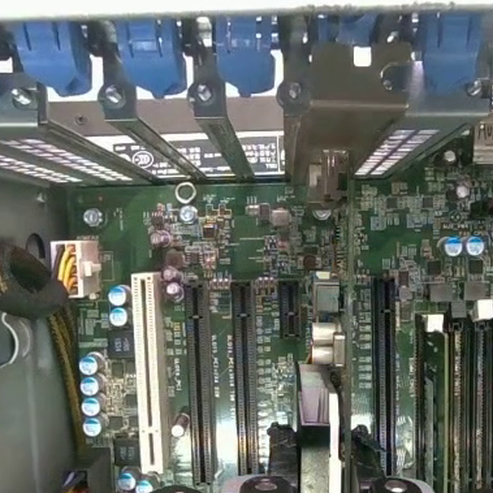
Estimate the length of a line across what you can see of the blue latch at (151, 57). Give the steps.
Physical size ≈ 1.2 cm
Opposite edges: (122, 61), (181, 54)
Apparent size = √((181 − 122)² + (61 − 54)²) = 59 px
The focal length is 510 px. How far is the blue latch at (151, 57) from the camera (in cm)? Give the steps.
Depth = focal length × physical size / apparent size = 510 × 1.2 / 59 = 10.4 cm
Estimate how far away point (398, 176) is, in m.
0.22
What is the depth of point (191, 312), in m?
0.22
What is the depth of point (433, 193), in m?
0.23
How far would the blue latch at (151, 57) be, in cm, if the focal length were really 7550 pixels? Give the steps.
Depth = focal length × physical size / apparent size = 7550 × 1.2 / 59 = 153.6 cm
